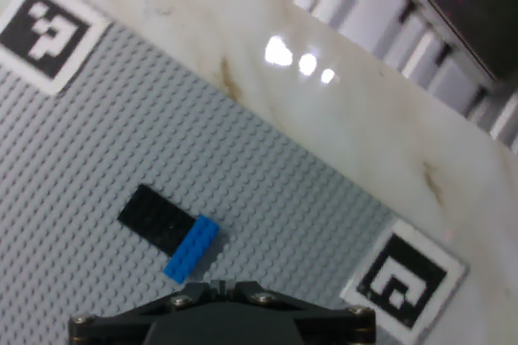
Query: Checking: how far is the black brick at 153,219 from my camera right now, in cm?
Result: 30.9 cm.
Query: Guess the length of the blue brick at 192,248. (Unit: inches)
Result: 1.9 in.
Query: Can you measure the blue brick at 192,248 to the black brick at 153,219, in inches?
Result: 1.4 in.
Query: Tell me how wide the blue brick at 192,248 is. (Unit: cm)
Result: 1.7 cm.
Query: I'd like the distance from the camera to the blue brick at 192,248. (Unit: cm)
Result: 30.5 cm.
